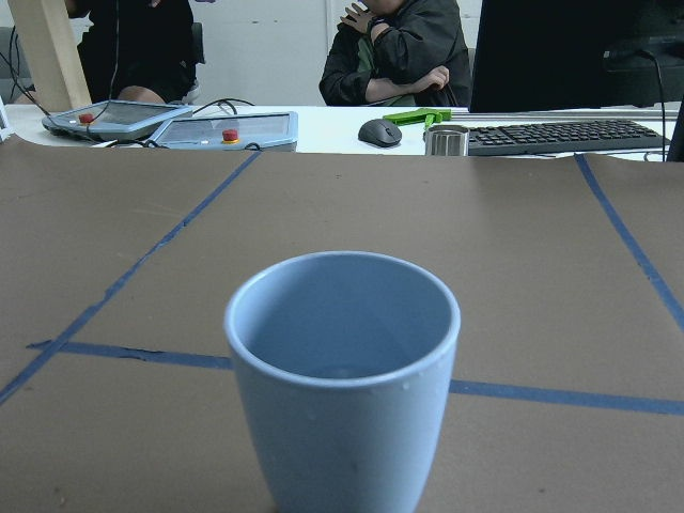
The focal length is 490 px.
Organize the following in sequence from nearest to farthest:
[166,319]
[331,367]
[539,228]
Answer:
[331,367] < [166,319] < [539,228]

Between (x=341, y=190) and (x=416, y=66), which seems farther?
(x=416, y=66)

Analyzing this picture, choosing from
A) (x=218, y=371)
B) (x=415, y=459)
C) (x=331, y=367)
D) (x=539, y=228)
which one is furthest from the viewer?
(x=539, y=228)

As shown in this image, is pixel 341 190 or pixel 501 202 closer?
pixel 501 202

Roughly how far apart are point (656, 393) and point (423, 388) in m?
0.196

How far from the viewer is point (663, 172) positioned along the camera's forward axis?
1.816 feet

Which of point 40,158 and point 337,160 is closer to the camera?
point 337,160

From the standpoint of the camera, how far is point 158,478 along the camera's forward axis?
231mm

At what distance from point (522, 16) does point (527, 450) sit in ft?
1.798

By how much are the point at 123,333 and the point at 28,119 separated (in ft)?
4.088

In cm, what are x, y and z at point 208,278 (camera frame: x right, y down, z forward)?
(-10.5, 1.8, 38.6)

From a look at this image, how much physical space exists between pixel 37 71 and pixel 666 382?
4.995 ft

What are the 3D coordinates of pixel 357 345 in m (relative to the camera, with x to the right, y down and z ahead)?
(0.006, 0.039, 0.212)

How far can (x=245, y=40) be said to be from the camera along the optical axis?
7.827 ft

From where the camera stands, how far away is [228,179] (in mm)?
576

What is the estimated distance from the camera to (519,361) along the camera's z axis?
29.3 centimetres

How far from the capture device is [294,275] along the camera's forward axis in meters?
0.195

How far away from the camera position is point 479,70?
63.5cm

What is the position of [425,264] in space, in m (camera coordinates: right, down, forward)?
(0.066, 0.008, 0.395)

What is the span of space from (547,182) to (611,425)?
1.129 feet

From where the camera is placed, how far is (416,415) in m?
0.149

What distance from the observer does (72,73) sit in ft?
4.366

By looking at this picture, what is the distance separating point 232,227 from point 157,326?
15.3 centimetres
